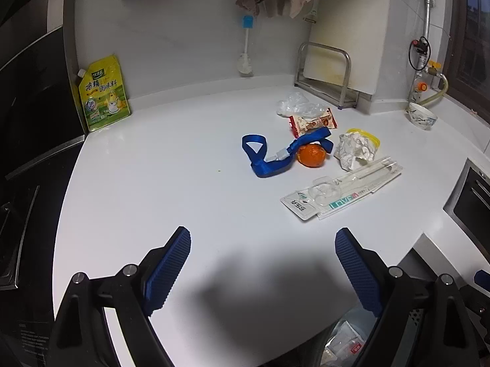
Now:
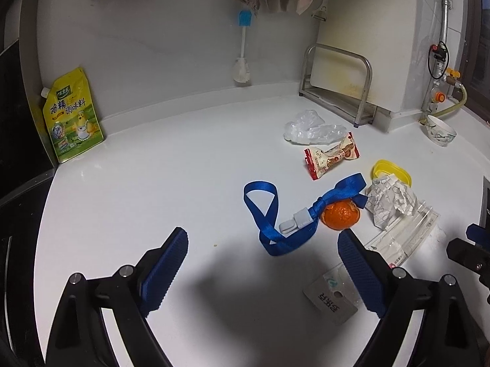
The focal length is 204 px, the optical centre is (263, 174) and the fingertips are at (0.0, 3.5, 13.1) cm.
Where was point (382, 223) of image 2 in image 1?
[347, 165]
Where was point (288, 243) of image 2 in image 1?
[270, 166]
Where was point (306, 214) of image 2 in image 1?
[285, 151]
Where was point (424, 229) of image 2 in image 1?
[388, 175]
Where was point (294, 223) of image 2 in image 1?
[276, 157]
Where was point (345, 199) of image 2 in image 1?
[313, 141]
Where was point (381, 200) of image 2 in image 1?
[343, 145]
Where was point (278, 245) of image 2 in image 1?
[262, 166]
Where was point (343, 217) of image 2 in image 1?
[312, 153]
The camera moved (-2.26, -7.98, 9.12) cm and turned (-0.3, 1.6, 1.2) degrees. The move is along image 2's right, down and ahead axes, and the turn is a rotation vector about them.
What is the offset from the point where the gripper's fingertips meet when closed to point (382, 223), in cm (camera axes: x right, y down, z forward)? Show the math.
In image 1: (347, 165)
Lens distortion: too large to triangulate
Depth by eye ≈ 22.2 cm
Right of the camera ≈ 15.2 cm
Down from the camera ≈ 6.2 cm
From the fingertips = (right, down, depth) - fingertips = (15.2, 6.2, 22.2) - (0.0, 3.5, 13.1) = (15.2, 2.7, 9.1) cm
Between the fingers? no
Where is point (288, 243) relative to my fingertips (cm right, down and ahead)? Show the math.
In image 1: (270, 166)
Lens distortion: small
Without the rotation = (270, 166) rotated by (0.3, -1.6, -1.2) degrees = (264, 165)
Disparity in y = 165 - 243 = -78 px
Pixels from centre = 165 - 174 = -9 px
Depth = (focal length · move down - pixels from centre · move ahead) / disparity = (204 · (-7.98) - (-9) · 9.12) / (-78) = (-1627.92 - (-82.08)) / (-78) = -1545.84 / (-78) = 19.8 cm
Right of the camera ≈ 2.6 cm
Down from the camera ≈ 7.0 cm
From the fingertips = (right, down, depth) - fingertips = (2.6, 7.0, 19.8) - (0.0, 3.5, 13.1) = (2.6, 3.5, 6.7) cm
Between the fingers? no
